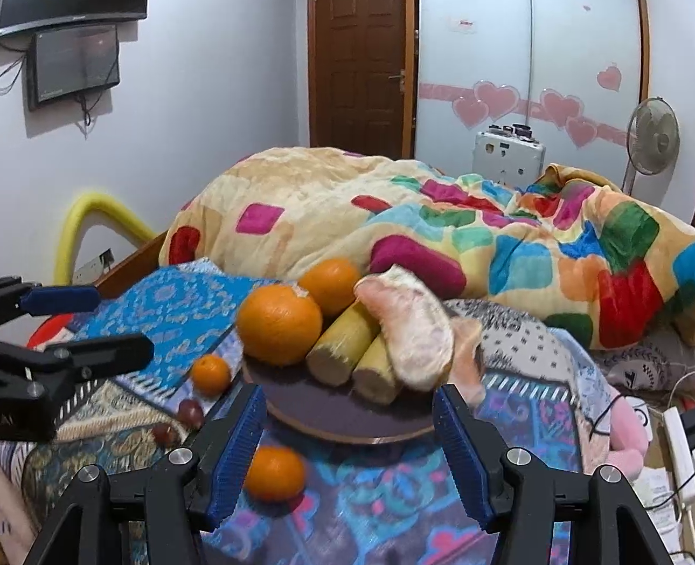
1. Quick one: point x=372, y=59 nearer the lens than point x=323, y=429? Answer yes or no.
No.
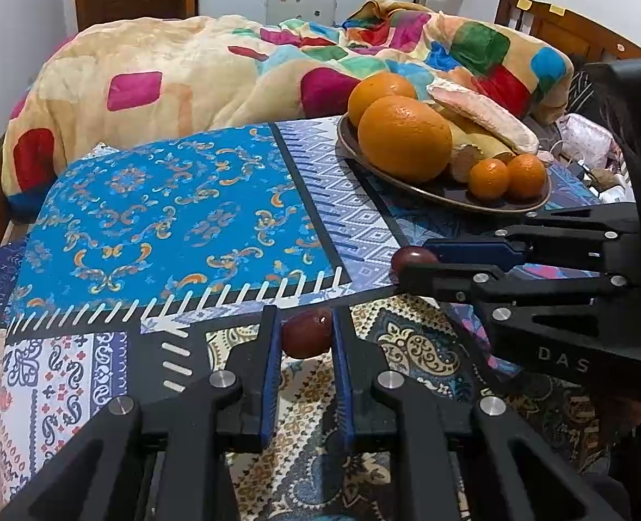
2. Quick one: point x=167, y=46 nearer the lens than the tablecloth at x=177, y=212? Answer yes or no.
No.
